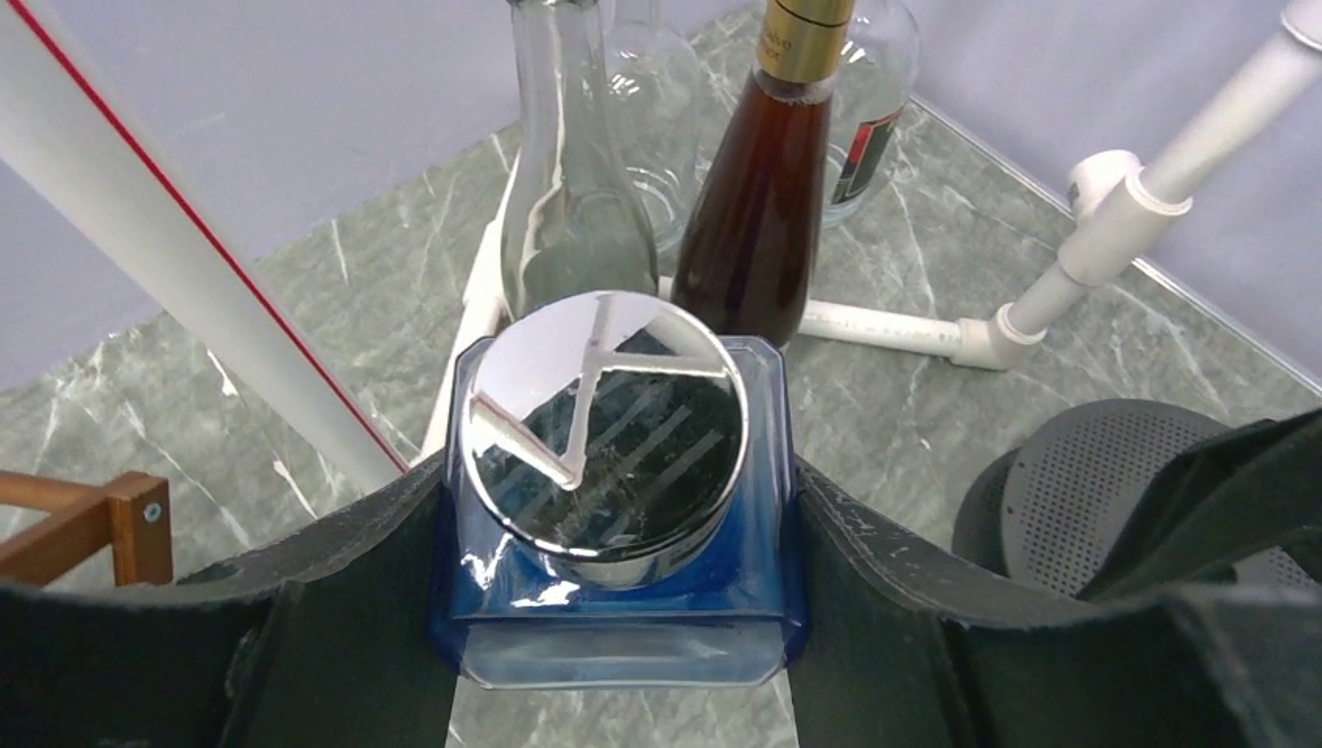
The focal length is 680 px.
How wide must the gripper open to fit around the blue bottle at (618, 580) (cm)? 5.8 cm
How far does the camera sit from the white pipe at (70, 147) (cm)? 13.2 cm
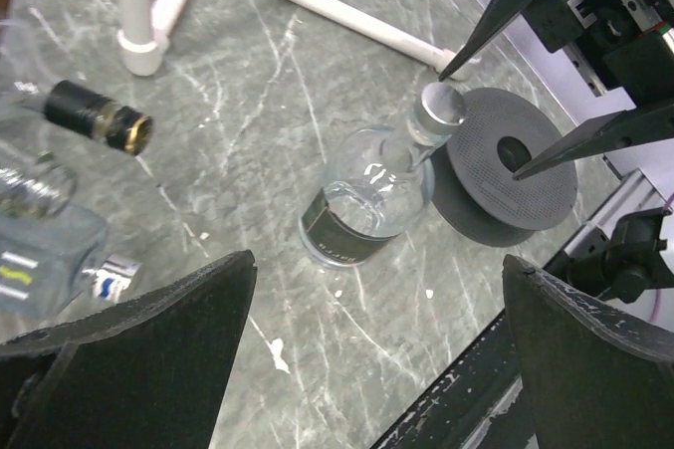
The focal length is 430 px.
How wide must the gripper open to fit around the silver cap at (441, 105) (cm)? 3.1 cm
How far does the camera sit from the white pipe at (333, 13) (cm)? 55.9 cm
